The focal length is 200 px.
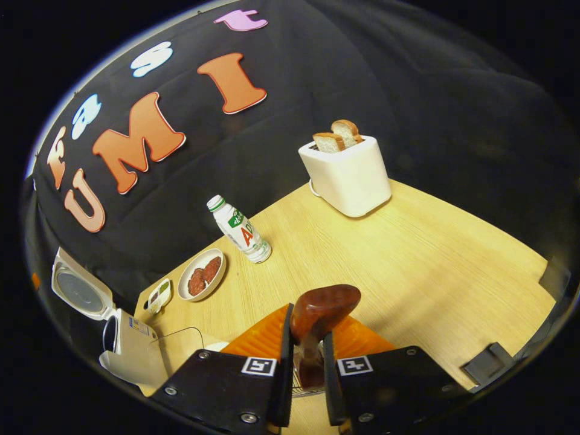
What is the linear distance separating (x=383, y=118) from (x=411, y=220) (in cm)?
51.0

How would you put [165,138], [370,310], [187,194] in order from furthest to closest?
[187,194]
[165,138]
[370,310]

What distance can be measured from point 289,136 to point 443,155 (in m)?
0.553

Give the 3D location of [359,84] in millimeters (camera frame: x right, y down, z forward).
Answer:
(238, -556, 519)

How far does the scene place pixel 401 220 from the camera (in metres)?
0.321

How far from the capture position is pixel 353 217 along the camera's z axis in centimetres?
40.5

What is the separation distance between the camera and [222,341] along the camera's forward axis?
0.292 metres

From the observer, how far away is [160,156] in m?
0.553

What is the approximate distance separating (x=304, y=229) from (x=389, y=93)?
0.610 metres

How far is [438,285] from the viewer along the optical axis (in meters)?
0.187

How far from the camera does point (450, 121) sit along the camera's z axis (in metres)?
0.377

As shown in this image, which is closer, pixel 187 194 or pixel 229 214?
pixel 229 214

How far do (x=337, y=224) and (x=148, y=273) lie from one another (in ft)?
3.187

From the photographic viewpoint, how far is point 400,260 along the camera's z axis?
259mm

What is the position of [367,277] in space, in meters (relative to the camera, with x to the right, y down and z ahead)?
(0.118, 0.104, 0.270)

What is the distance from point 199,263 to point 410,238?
1.954 feet

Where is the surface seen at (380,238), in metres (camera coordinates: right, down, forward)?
(0.160, 0.043, 0.317)

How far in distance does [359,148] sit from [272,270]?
0.324 metres

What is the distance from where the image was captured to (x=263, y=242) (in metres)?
0.443

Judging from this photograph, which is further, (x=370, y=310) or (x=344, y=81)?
(x=344, y=81)

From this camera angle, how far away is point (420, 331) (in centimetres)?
15.3

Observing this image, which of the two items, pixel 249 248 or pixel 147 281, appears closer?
pixel 249 248

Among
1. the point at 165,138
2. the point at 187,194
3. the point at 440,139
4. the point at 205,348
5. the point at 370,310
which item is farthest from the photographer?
the point at 187,194
